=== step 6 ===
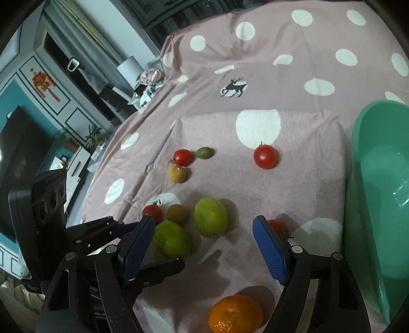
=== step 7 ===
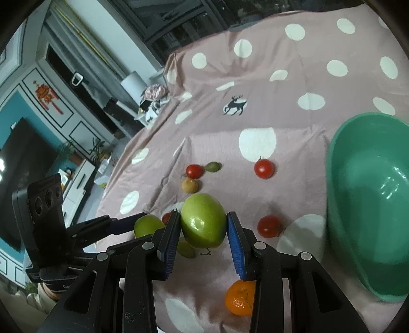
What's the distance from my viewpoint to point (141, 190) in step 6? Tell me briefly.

0.246 m.

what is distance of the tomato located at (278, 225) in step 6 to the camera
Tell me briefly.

0.122 m from the camera.

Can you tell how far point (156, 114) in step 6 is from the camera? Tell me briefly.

Estimated at 0.448 m.

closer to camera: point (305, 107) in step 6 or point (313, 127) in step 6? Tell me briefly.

Point (313, 127) in step 6 is closer to the camera.

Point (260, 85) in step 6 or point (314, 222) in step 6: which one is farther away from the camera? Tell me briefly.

Point (260, 85) in step 6, I'd say.

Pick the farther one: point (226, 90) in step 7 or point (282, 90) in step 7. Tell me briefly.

Point (226, 90) in step 7 sits farther back.

